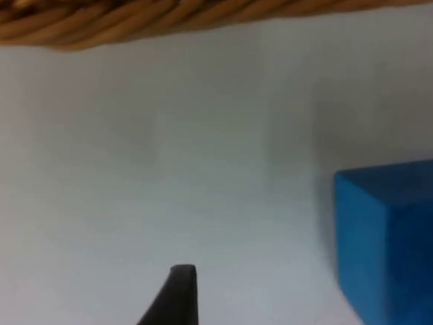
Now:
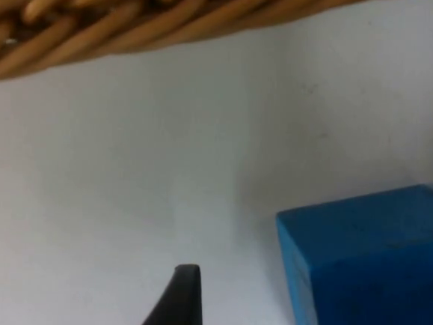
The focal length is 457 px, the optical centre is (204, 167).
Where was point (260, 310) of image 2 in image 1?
[312, 255]
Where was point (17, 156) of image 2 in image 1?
[117, 105]
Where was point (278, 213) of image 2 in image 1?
[337, 172]
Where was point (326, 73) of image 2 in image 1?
[392, 56]
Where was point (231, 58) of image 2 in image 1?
[313, 35]
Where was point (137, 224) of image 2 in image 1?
[214, 173]
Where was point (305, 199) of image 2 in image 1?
[361, 163]
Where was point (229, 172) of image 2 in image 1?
[299, 135]
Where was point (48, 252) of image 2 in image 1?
[136, 192]
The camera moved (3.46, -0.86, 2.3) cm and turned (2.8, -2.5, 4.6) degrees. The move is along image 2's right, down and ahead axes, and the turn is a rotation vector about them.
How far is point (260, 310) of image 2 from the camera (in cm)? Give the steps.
Same point in image 1: (312, 255)
Lens distortion: small
Corrected for the turn = (312, 255) rotated by (-2.8, 2.5, -4.6) degrees = (342, 270)
Disparity in x = 342 - 260 = 82 px
Pixels from centre = 342 - 204 = 138 px
Depth = (focal length * move right - pixels from centre * move ahead) / disparity = (457 * 3.46 - 138 * 2.3) / 82 = (1581.22 - 317.4) / 82 = 1263.82 / 82 = 15.4 cm
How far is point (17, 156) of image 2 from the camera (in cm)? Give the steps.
Same point in image 1: (117, 105)
Lens distortion: small
Corrected for the turn = (117, 105) rotated by (-2.8, 2.5, -4.6) degrees = (134, 134)
Disparity in x = 134 - 17 = 117 px
Pixels from centre = 134 - 204 = -70 px
Depth = (focal length * move right - pixels from centre * move ahead) / disparity = (457 * 3.46 - (-70) * 2.3) / 117 = (1581.22 - (-161)) / 117 = 1742.22 / 117 = 14.9 cm
